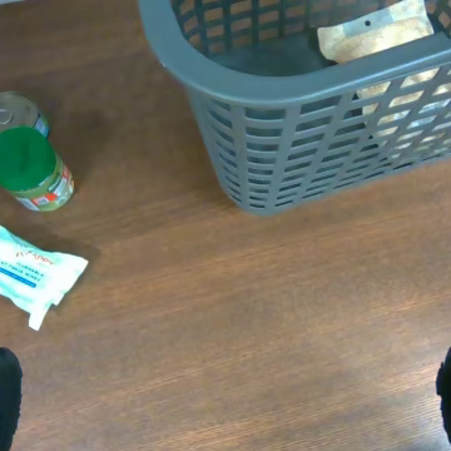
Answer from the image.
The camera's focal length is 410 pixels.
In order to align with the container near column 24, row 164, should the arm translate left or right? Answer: I'd say left.
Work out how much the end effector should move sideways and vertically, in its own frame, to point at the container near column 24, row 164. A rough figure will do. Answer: The gripper should go 0.23 m left and 0.05 m down.
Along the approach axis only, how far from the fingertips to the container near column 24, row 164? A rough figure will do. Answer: Estimated 0.33 m.
